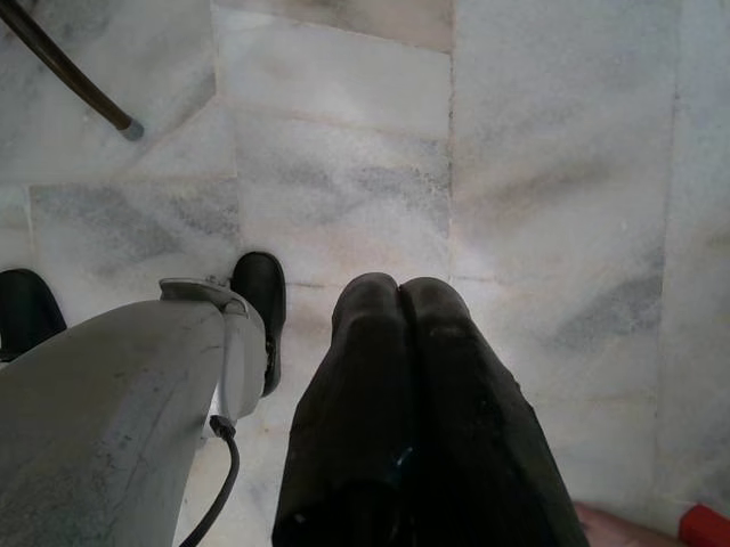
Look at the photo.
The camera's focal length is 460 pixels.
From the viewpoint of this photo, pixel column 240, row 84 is 23.3 in away.
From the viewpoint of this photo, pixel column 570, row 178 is 25.0 in away.
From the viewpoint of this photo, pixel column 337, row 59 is 23.5 in away.
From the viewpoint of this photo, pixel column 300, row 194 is 24.2 in away.
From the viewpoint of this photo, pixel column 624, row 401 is 26.6 in away.
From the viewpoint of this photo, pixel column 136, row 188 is 23.5 in away.
